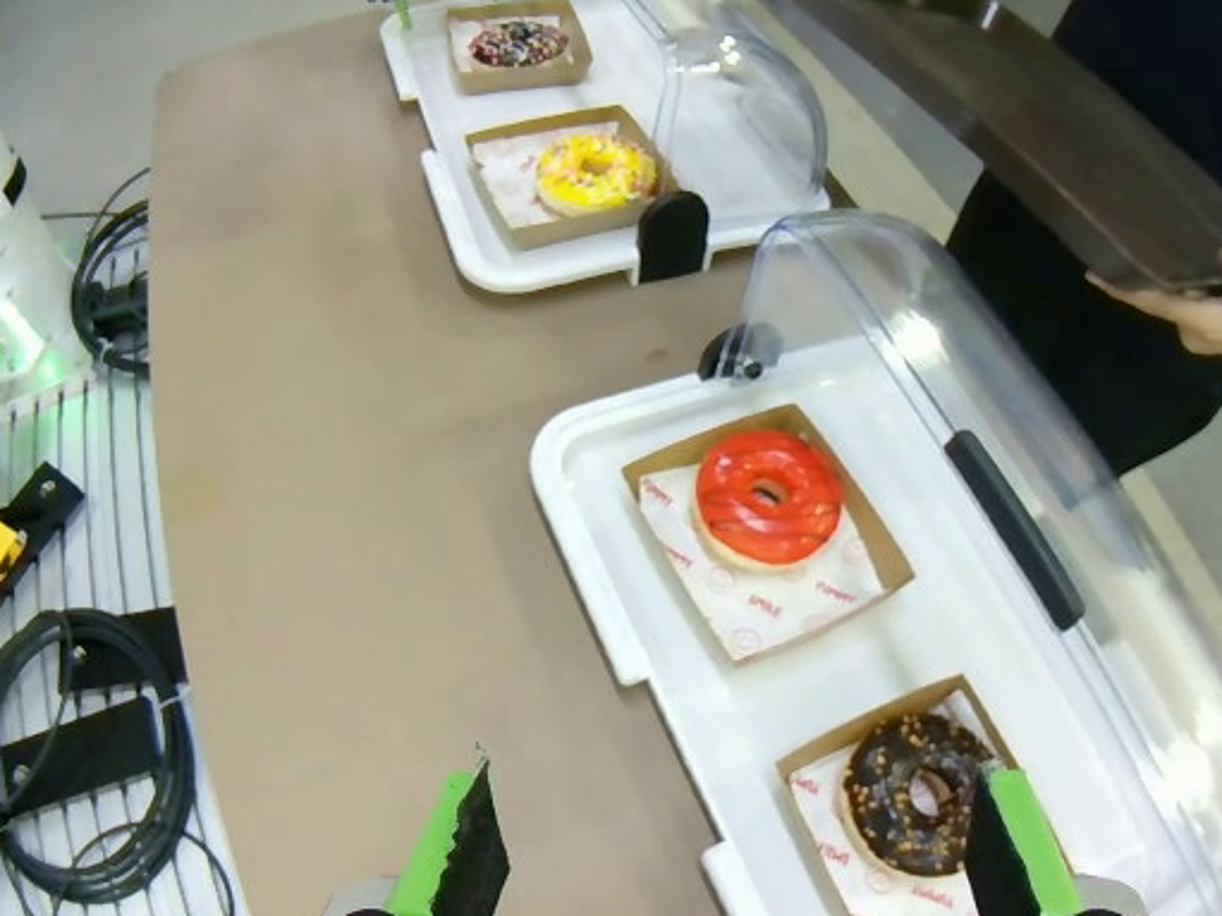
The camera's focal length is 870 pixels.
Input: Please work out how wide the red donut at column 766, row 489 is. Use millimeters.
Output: Approximately 87 mm.
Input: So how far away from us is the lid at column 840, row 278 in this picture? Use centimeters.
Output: Approximately 41 cm.
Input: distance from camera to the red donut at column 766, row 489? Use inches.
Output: Approximately 21 in.
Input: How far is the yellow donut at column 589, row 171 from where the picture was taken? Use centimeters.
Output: Approximately 64 cm.
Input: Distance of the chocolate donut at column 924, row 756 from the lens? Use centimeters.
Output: Approximately 45 cm.
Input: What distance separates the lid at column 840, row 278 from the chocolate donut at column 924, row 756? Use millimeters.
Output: Approximately 255 mm.
